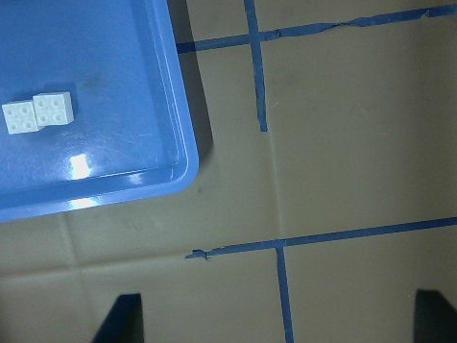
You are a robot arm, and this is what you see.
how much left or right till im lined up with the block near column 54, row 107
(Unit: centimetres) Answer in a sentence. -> That's 20.8 cm left.
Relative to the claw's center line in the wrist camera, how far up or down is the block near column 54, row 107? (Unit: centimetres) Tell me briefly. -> Estimate: 5.8 cm up.
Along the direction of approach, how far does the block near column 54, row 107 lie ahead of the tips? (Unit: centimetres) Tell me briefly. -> 30.9 cm or so.
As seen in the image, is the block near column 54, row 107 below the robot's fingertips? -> No.
